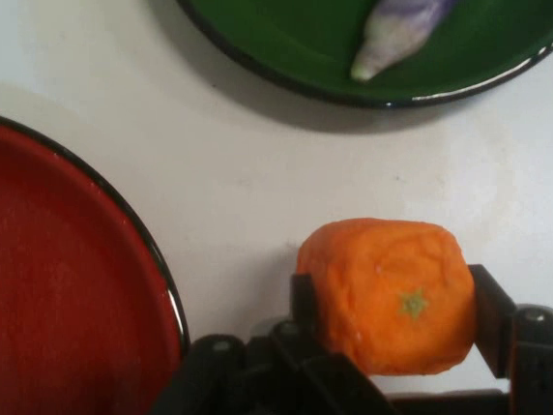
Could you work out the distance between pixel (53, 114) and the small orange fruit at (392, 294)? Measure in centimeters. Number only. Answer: 19.4
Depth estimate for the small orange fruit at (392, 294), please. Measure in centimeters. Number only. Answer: 16.0
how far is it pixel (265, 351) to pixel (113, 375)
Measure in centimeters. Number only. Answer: 14.4
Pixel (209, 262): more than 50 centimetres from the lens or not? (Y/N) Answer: N.
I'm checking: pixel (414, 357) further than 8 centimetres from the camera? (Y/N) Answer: Y.
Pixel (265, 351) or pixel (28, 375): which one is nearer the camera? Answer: pixel (265, 351)
